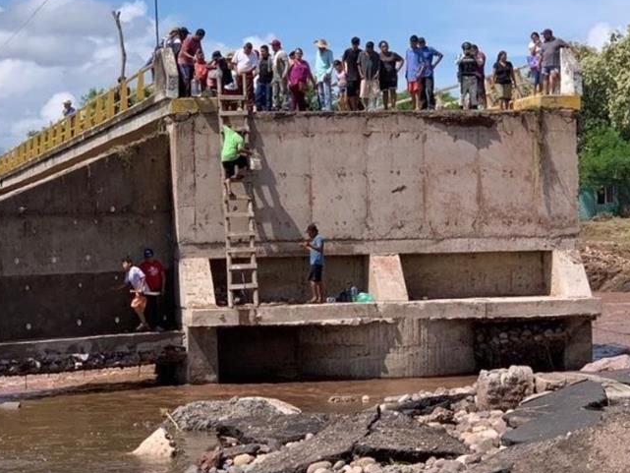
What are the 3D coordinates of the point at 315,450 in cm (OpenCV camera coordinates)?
(1, 201, 1200)

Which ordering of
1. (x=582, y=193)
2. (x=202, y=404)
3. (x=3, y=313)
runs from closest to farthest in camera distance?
(x=202, y=404) → (x=3, y=313) → (x=582, y=193)

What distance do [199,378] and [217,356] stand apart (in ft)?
1.66

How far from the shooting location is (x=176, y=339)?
19.6 meters

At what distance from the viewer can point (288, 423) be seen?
13.7 m

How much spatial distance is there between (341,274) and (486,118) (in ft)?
11.6

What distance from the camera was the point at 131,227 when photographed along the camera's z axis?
67.2ft

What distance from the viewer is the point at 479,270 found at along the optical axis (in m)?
21.3

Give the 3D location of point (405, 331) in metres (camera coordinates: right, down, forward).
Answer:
(1.40, 1.48, 19.79)

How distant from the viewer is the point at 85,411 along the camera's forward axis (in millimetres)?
17237

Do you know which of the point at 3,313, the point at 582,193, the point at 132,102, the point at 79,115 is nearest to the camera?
the point at 3,313

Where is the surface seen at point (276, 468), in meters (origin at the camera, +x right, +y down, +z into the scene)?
(-0.35, 2.12, 11.71)

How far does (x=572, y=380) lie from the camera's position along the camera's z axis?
582 inches

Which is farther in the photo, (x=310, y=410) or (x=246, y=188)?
(x=246, y=188)

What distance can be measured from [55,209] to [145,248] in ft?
5.19

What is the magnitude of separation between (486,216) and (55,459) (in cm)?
975

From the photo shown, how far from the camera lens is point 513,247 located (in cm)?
2113

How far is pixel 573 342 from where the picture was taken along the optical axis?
2067 centimetres

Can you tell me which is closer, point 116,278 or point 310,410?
point 310,410

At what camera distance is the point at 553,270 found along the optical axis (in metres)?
21.2

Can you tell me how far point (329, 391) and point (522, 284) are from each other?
4.60 metres

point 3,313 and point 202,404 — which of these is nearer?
point 202,404

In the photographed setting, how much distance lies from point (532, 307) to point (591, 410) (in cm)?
768
